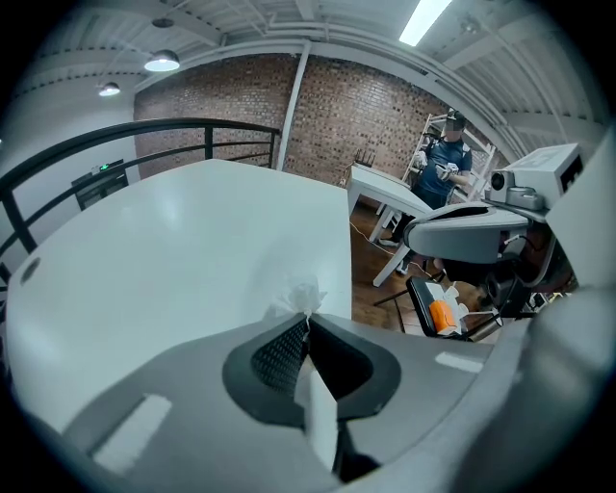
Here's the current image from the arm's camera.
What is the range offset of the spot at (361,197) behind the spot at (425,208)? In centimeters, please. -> Approximately 191.6 cm
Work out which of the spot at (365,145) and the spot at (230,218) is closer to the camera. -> The spot at (230,218)
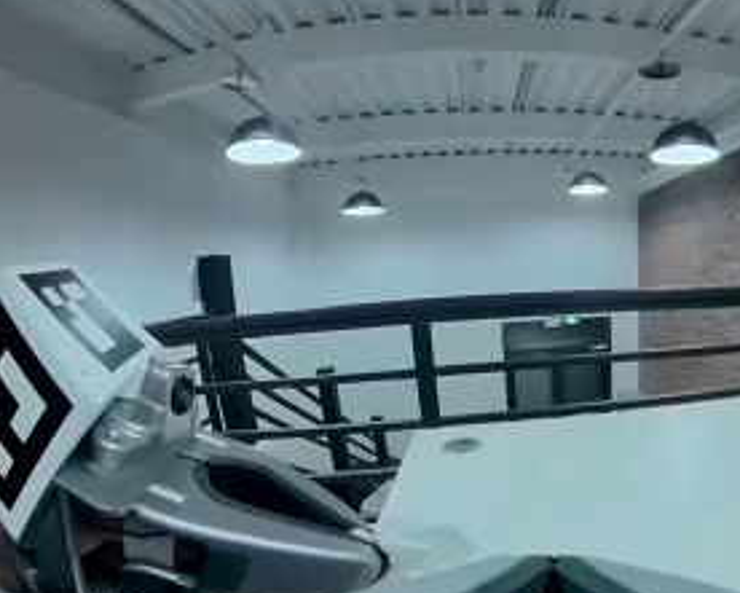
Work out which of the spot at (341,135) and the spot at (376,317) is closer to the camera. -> The spot at (376,317)
